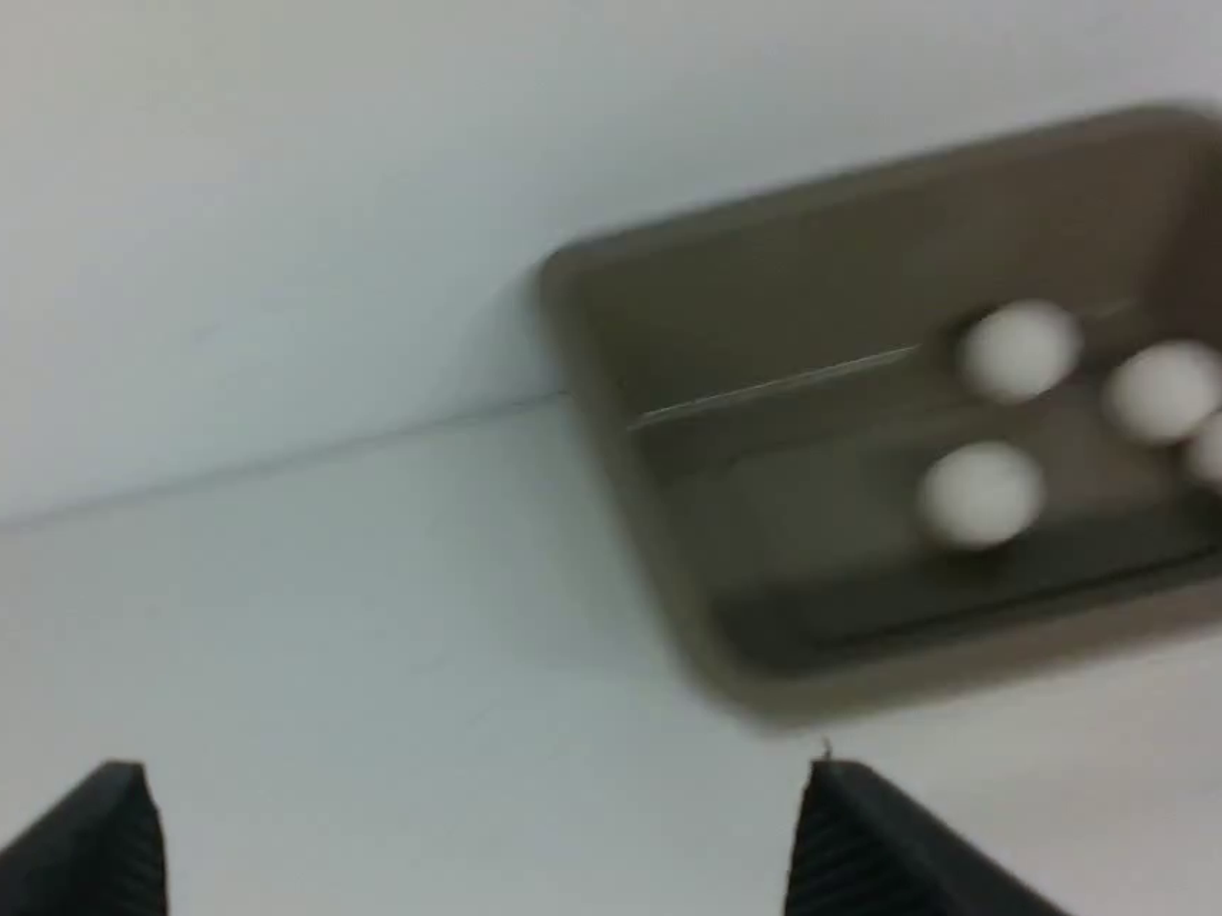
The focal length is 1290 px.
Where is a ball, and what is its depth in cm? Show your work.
Location: (980, 484)
Opposite edges: (958, 450), (1004, 541)
Size in pixels = √((1004 - 958)² + (541 - 450)²) = 102 px
Real size ≈ 4.0 cm
Depth = focal length × real size / size in pixels = 1290 × 4.0 / 102 = 50.6 cm
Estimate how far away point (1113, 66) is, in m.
0.537
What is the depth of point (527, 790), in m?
0.495
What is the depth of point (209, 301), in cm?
49.5
